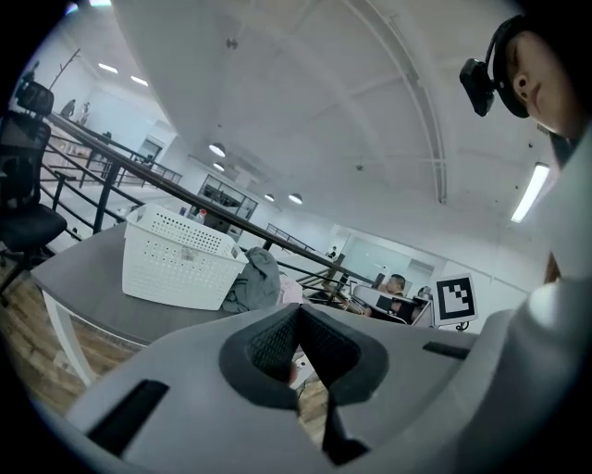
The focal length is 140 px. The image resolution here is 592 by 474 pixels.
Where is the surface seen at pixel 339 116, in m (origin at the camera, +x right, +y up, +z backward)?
(0.855, 2.480, -2.334)

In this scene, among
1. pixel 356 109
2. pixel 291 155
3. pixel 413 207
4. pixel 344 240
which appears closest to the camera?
pixel 356 109

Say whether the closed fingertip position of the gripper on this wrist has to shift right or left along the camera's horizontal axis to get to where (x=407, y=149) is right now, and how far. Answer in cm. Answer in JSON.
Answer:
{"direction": "right", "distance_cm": 225.6}

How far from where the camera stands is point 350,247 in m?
5.726

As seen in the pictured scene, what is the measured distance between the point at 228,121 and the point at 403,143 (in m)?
4.790

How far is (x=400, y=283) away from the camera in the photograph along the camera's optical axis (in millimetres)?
1447

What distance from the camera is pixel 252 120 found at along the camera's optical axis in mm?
3231

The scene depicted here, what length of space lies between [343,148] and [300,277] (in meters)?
3.500

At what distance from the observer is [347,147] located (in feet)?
10.005

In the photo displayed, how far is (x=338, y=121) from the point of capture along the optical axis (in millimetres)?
2477

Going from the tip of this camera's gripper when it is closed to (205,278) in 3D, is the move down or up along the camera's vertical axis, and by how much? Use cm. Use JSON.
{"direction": "down", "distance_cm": 7.0}

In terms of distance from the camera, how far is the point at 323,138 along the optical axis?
122.33 inches

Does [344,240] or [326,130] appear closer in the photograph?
[326,130]

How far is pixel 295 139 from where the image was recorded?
138.50 inches

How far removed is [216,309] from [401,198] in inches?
189.32

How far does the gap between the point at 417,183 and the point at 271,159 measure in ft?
15.846

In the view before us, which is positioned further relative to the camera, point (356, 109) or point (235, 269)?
point (356, 109)

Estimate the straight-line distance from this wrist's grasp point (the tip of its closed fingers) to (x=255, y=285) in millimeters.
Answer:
417

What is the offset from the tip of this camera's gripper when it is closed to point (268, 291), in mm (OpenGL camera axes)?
(-109, -142, -351)

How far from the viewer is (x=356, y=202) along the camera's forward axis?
4.511 metres

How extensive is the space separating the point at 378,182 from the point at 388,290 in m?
3.274

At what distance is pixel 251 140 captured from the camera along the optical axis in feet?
13.496

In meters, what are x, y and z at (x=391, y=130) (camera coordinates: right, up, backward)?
(1.800, 2.019, -2.007)

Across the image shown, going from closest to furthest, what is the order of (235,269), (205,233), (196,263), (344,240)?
(196,263), (235,269), (205,233), (344,240)

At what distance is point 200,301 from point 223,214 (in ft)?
2.495

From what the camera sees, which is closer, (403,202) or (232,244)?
(232,244)

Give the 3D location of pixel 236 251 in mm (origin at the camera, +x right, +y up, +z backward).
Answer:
(-233, -62, -502)
